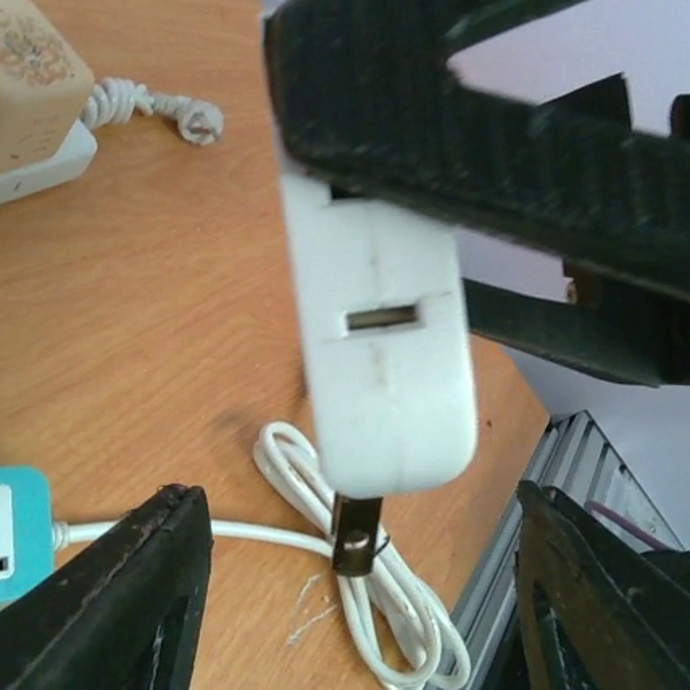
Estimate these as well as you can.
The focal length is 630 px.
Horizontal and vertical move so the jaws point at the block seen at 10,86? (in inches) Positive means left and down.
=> [5.8, -1.5]
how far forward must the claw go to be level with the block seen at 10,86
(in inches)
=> 7.8
